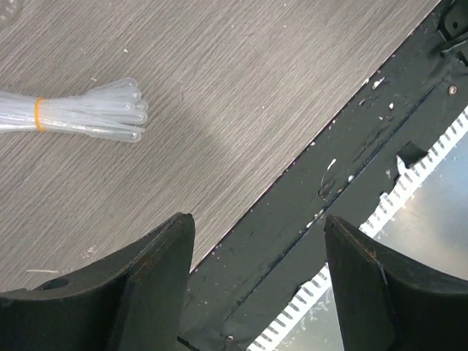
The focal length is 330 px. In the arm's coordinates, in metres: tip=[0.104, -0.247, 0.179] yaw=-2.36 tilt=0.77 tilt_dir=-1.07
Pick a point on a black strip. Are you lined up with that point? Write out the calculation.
Black strip: pixel (253, 273)
Going straight down, the gripper lands at: (213, 174)
Offset right in the image ≈ 0.037 m
Offset up in the image ≈ -0.103 m
Image right, in the arm's axes = (cos(yaw), sin(yaw)) = (cos(-2.36), sin(-2.36)) = (-0.710, -0.704)
Image up, in the arm's axes = (-sin(yaw), cos(yaw)) = (0.704, -0.710)
Move = offset right · image right + offset up · image up = 0.037 · (-0.710, -0.704) + (-0.103) · (0.704, -0.710) = (-0.099, 0.047) m
Goal = tip + move = (0.104, -0.247) + (-0.099, 0.047) = (0.005, -0.200) m
Length of the move = √((-0.099)² + 0.047²) = 0.110 m
Lined up (within 0.02 m)? 0.110 ≥ 0.02, so no
